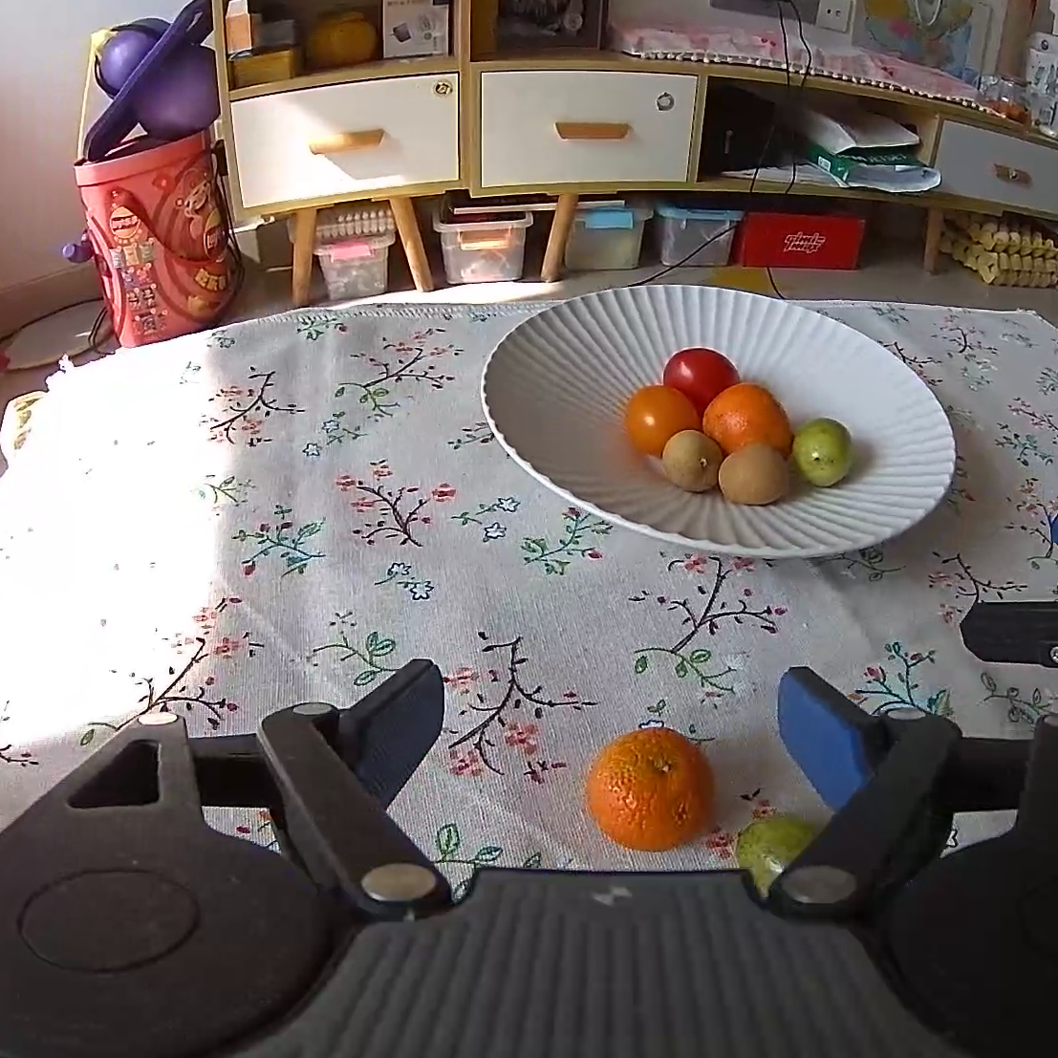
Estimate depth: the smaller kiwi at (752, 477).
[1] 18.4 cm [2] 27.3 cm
2
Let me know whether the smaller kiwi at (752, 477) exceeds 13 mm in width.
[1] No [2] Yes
2
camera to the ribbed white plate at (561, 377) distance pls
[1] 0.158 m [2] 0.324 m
2
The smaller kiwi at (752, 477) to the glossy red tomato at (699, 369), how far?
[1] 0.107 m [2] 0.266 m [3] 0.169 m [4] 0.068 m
4
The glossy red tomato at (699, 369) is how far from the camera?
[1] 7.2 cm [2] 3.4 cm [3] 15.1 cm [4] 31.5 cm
4
